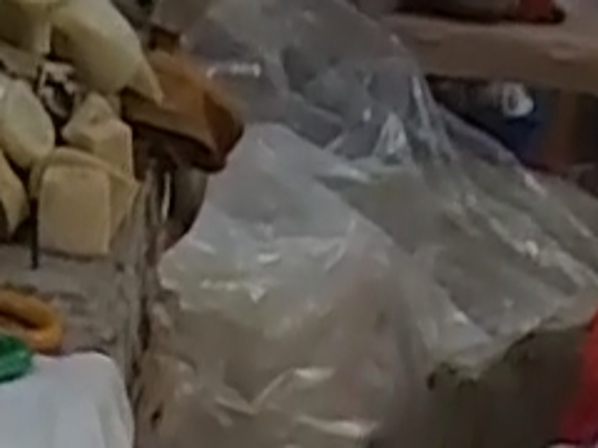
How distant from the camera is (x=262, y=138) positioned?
1.242m

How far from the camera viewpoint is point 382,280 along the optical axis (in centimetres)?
125.6

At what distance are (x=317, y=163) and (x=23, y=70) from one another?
0.541 meters

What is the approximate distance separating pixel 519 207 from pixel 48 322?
36.19 inches

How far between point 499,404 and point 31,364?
2.718 ft

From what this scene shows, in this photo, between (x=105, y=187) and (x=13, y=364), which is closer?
(x=13, y=364)

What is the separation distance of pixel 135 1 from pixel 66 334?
2.803ft

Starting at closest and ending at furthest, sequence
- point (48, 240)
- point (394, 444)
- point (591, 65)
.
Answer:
point (48, 240)
point (394, 444)
point (591, 65)

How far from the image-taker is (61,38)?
35.87 inches

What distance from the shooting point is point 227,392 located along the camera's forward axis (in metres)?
1.145

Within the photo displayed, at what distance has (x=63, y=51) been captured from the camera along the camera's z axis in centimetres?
91.5

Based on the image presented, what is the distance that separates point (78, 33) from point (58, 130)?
122 mm

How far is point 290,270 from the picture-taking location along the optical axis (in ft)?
3.889

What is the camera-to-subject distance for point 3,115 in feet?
2.508

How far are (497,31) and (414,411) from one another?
1.749 ft

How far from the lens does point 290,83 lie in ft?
4.741

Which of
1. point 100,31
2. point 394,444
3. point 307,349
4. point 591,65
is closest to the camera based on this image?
point 100,31

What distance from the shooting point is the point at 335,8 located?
151.9 centimetres

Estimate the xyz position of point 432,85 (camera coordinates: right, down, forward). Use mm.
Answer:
(147, -153, 1607)

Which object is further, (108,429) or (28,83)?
(28,83)

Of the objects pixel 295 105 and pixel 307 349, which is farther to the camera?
pixel 295 105

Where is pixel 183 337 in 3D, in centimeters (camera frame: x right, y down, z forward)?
(-9.4, 9.2, 115.4)

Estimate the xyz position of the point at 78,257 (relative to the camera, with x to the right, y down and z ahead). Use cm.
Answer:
(-11.6, 1.8, 74.8)
